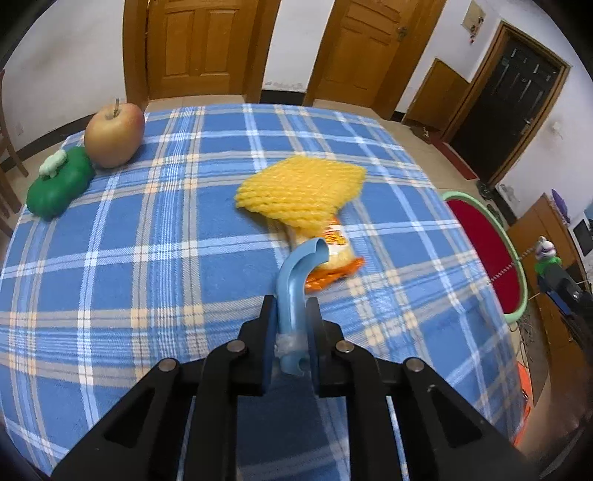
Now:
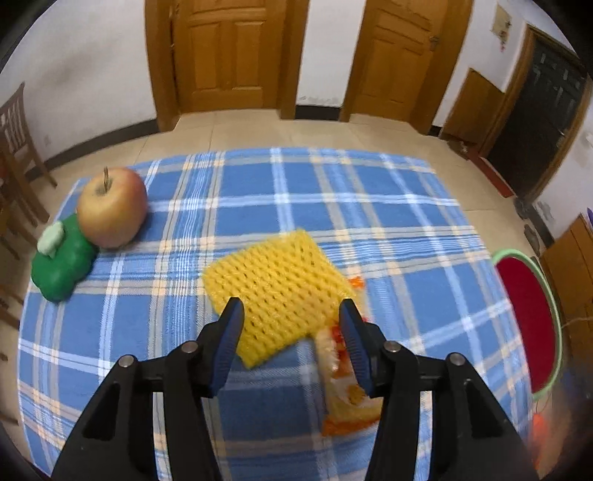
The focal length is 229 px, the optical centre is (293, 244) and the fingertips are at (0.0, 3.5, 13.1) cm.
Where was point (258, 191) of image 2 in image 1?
[233, 128]
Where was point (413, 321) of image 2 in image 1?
[364, 213]
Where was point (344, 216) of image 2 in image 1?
[302, 144]
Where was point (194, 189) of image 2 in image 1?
[180, 128]
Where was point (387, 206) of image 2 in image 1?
[338, 142]
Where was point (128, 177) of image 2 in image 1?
[133, 107]
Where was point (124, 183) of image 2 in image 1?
[130, 110]
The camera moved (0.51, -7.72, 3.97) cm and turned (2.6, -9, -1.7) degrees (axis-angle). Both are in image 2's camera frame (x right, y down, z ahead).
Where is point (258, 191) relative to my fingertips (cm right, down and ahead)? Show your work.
Same point in image 1: (233, 128)
Lens distortion: too large to triangulate
Estimated depth ≈ 21.4 cm
Right of the camera ≈ -3.4 cm
Down from the camera ≈ -5.1 cm
Offset = (right, down, depth) − fingertips = (-3.4, -5.1, 21.4) − (0.0, 3.5, 13.1) = (-3.4, -8.6, 8.3) cm
Between the fingers? no
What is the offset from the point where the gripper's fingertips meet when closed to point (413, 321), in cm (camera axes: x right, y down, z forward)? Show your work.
Same point in image 1: (364, 213)
Lens distortion: too large to triangulate
Estimated depth ≈ 15.2 cm
Right of the camera ≈ 9.2 cm
Down from the camera ≈ 6.0 cm
Offset = (right, down, depth) − fingertips = (9.2, 6.0, 15.2) − (0.0, 3.5, 13.1) = (9.2, 2.5, 2.1) cm
Between the fingers? no
